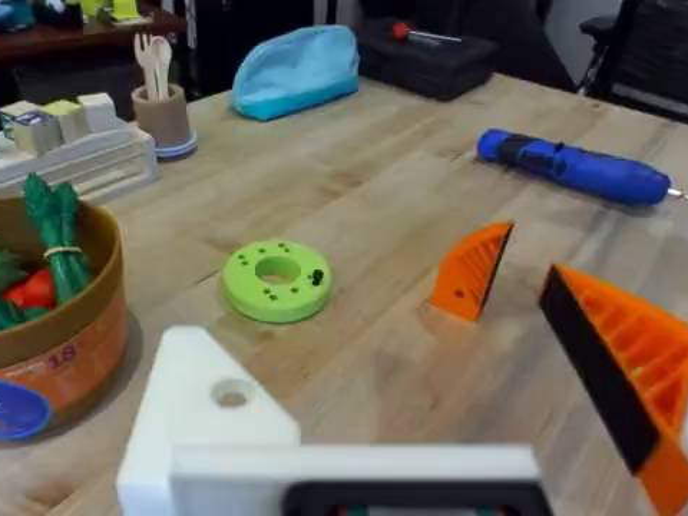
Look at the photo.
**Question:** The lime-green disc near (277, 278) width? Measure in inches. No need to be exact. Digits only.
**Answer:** 3

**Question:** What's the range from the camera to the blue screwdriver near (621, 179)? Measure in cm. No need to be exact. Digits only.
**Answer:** 56

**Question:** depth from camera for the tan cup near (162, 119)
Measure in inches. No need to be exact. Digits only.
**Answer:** 23

